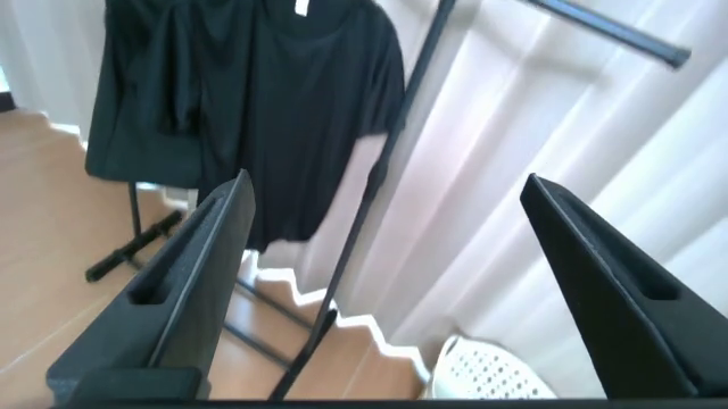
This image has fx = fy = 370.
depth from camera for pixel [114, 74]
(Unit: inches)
24.8 inches
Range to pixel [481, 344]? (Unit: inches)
42.6 inches
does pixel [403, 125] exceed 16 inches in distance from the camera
yes
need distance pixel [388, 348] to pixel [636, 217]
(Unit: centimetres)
90.7 centimetres
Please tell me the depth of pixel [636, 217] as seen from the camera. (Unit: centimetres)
70.6 centimetres
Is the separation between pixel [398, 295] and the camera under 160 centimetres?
yes
